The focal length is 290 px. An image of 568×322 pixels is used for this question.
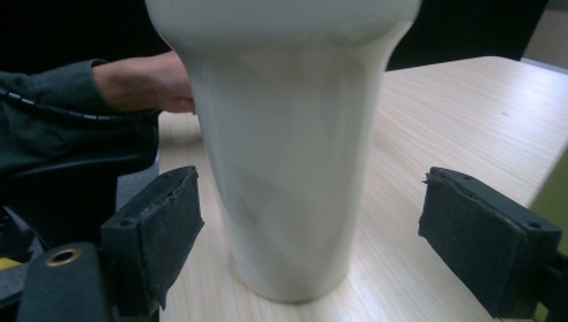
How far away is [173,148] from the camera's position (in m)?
0.314

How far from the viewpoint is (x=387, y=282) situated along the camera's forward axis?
17.8 centimetres

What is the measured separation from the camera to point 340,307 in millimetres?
166

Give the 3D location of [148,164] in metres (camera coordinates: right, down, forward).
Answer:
(-0.138, 0.004, 0.295)

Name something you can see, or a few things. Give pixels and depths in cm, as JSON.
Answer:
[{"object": "tumbler", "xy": [288, 146], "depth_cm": 11.3}]

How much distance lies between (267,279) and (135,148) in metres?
0.211

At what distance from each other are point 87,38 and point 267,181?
66.1 centimetres

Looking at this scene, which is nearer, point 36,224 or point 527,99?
point 36,224

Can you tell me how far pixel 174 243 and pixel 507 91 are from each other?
480 millimetres

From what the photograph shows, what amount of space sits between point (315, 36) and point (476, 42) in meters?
1.256

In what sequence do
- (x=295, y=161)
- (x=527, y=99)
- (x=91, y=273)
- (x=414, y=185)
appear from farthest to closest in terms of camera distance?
(x=527, y=99) > (x=414, y=185) > (x=295, y=161) > (x=91, y=273)

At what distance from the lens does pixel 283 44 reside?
9.0 centimetres

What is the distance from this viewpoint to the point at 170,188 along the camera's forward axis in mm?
78

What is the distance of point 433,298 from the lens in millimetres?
168

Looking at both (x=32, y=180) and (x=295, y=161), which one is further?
(x=32, y=180)

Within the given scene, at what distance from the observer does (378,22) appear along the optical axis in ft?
0.302

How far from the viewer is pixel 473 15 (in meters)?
0.989

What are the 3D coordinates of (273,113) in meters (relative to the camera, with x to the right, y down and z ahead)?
(-0.003, -0.017, 0.105)
